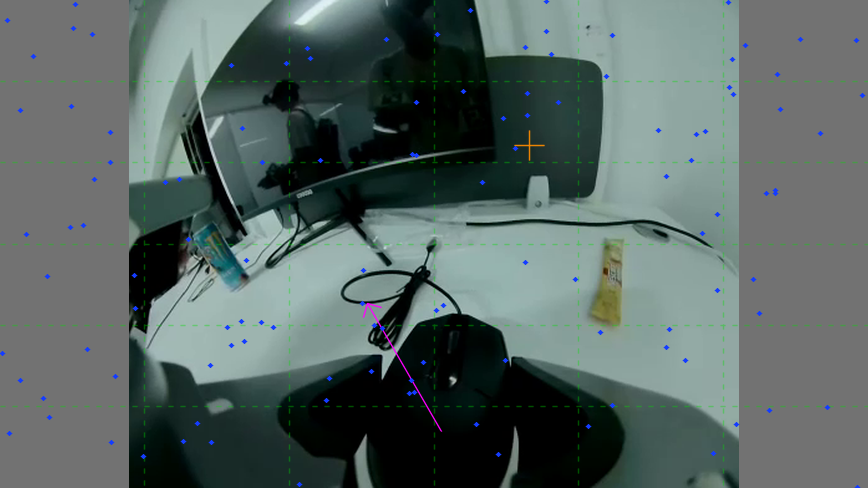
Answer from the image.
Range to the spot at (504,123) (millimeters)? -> Approx. 267 mm
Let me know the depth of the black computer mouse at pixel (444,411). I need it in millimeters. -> Approx. 67 mm
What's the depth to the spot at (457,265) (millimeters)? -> Approx. 221 mm
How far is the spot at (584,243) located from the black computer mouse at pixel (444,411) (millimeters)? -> Approx. 255 mm
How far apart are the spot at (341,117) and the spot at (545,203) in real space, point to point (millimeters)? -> Approx. 349 mm
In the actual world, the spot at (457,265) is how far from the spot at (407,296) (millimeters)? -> Approx. 72 mm
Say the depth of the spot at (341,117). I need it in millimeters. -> Approx. 217 mm
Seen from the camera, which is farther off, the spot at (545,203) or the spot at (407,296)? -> The spot at (545,203)
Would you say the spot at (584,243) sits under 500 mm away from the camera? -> Yes
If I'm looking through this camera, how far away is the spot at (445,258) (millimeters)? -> Approx. 237 mm
